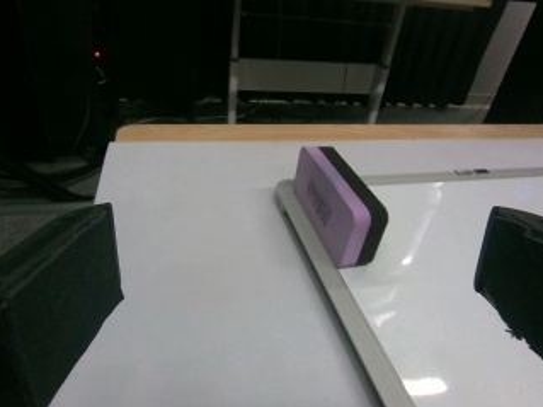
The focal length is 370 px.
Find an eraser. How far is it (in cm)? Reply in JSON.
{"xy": [346, 212], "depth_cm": 25.4}
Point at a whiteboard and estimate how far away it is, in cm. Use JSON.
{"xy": [463, 366], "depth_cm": 21.7}
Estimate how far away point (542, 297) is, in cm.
7.4
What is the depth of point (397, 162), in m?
0.443
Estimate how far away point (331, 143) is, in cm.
47.3
